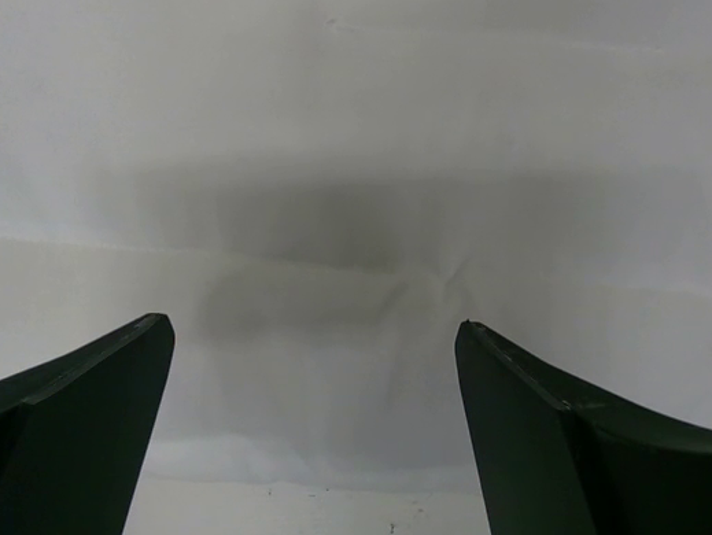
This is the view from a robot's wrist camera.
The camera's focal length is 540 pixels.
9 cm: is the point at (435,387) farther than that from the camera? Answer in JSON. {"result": true}
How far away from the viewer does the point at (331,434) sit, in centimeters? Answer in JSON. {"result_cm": 18.9}
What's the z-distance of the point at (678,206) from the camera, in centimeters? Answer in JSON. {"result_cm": 16.3}
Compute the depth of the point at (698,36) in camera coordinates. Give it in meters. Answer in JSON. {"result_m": 0.149}
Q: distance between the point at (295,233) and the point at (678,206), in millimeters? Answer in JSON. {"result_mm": 115}
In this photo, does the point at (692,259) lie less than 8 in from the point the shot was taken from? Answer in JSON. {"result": true}
